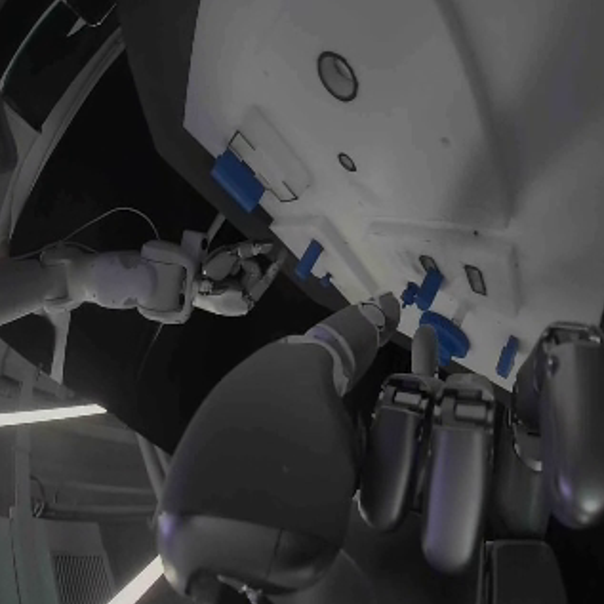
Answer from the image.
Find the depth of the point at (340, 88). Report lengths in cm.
10.7cm
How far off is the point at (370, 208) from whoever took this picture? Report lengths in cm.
17.0cm
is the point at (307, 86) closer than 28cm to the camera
Yes
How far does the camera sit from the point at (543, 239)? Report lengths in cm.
8.4cm
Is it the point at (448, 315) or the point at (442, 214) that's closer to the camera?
The point at (442, 214)
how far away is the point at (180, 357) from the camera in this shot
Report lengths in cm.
110.7cm
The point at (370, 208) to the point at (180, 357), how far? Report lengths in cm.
114.1cm
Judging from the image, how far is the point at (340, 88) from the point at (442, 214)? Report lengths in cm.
7.2cm
